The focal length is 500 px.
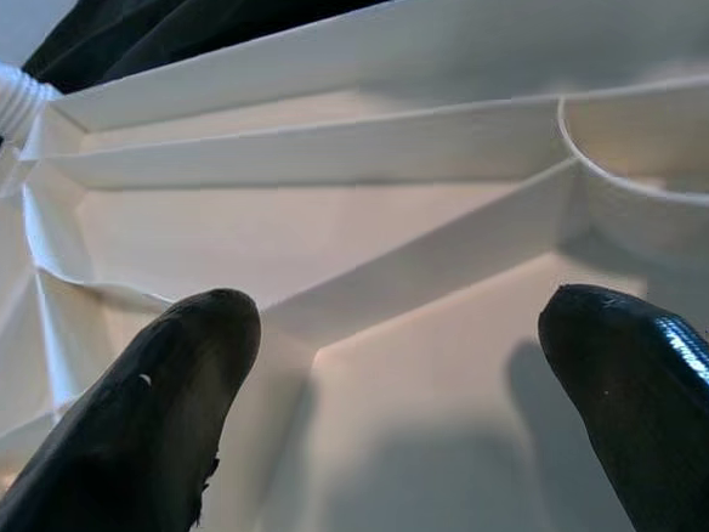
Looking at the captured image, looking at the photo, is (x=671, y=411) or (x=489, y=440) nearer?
(x=671, y=411)

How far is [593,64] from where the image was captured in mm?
139

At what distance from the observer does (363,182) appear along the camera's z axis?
0.179 m

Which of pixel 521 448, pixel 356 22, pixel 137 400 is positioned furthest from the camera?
pixel 356 22

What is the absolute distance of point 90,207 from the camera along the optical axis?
28.2 cm

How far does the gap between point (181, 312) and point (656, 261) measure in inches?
4.04

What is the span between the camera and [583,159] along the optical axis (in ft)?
0.375

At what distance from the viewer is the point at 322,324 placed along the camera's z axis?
0.494 ft

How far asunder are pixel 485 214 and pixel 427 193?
0.113 feet

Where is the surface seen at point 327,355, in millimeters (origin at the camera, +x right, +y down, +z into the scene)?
(-8, 28, 152)

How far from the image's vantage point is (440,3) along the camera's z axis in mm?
150

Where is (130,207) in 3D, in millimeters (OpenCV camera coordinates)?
(-118, -31, 260)

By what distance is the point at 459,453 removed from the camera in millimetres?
118

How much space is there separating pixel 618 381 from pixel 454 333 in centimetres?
6.1

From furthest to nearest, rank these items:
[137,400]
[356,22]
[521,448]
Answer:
[356,22]
[521,448]
[137,400]

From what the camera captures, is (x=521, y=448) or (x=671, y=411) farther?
(x=521, y=448)

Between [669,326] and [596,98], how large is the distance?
6.7 centimetres

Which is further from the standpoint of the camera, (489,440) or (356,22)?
(356,22)

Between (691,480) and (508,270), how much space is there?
0.243 feet

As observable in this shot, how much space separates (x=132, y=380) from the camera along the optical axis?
0.064m

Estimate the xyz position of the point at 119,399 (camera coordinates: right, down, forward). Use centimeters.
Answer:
(-3.0, 1.7, 6.2)

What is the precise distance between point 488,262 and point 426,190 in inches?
1.60

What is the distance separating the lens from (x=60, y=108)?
33.2 centimetres
